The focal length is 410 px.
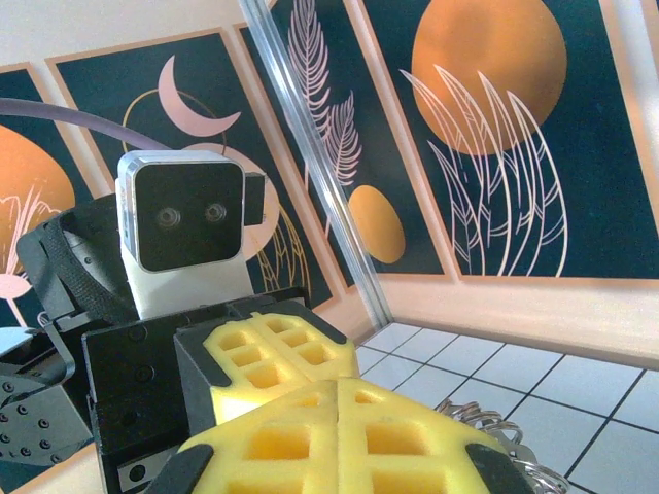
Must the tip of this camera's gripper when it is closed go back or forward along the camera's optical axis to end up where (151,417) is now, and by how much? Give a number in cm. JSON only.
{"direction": "forward", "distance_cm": 6.0}

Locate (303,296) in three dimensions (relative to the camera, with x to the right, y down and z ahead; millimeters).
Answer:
(-13, 23, 205)

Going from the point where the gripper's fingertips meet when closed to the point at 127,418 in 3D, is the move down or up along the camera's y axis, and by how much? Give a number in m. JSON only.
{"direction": "down", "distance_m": 0.027}

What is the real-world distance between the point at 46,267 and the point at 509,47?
1.740ft

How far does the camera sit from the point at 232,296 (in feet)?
0.602

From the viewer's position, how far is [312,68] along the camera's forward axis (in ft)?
2.657

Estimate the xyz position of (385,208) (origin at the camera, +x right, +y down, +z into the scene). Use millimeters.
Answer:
(113, -86, 818)

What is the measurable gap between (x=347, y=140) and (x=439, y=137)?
0.233 meters

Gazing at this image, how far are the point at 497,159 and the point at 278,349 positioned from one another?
53.1cm

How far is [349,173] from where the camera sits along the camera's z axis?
86.3 centimetres

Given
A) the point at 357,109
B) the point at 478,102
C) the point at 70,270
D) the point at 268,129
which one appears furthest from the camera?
the point at 268,129

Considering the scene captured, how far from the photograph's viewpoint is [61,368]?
0.780 ft

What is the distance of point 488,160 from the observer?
1.914ft

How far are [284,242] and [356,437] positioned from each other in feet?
2.693

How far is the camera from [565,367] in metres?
0.559

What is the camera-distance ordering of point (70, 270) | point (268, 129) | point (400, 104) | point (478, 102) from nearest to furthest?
point (70, 270)
point (478, 102)
point (400, 104)
point (268, 129)

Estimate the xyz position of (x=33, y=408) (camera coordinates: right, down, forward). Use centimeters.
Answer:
(-16.0, 8.5, 21.8)

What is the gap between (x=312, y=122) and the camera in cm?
88.2

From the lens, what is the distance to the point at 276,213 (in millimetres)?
871

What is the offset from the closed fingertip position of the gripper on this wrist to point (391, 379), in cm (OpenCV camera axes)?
(10.8, 19.1, 62.2)

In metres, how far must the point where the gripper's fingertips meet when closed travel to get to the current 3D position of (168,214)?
0.100

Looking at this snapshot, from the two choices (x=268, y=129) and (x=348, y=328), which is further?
(x=348, y=328)

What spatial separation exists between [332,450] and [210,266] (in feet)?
0.406

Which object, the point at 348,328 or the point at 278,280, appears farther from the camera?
the point at 348,328

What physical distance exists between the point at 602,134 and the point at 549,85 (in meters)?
0.083

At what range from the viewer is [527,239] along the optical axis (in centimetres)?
58.8

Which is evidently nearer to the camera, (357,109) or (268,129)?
(357,109)
